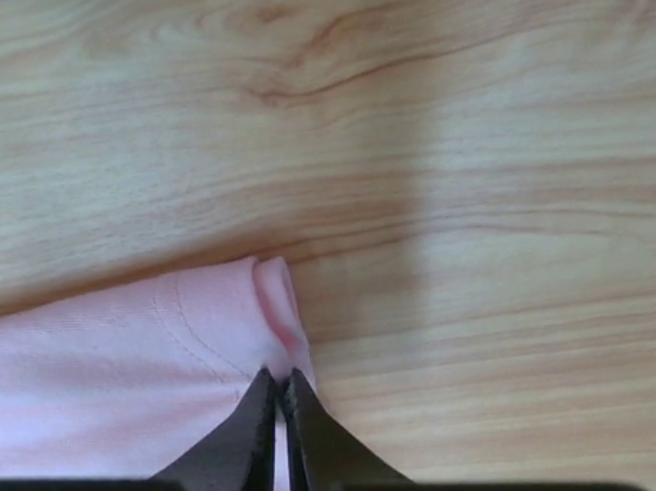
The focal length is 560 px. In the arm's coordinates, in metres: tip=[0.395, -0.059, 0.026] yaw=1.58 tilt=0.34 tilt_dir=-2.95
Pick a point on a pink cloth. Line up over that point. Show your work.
Pink cloth: at (99, 384)
Spot straight below the gripper: (283, 372)
Gap right in the image ≈ -0.053 m
Gap up in the image ≈ -0.006 m
Image right, in the arm's axes = (cos(yaw), sin(yaw)) = (cos(1.58), sin(1.58)) = (-0.009, 1.000)
Image up, in the arm's axes = (-sin(yaw), cos(yaw)) = (-1.000, -0.009)
Move = gap right × image right + gap up × image up = -0.053 × (-0.009, 1.000) + (-0.006) × (-1.000, -0.009) = (0.006, -0.053) m
New position = tip + move = (0.395, -0.059) + (0.006, -0.053) = (0.401, -0.112) m
Length of the move = √(0.006² + (-0.053)²) = 0.053 m
Lined up before the move (within 0.02 m)? 0.053 ≥ 0.02, so no
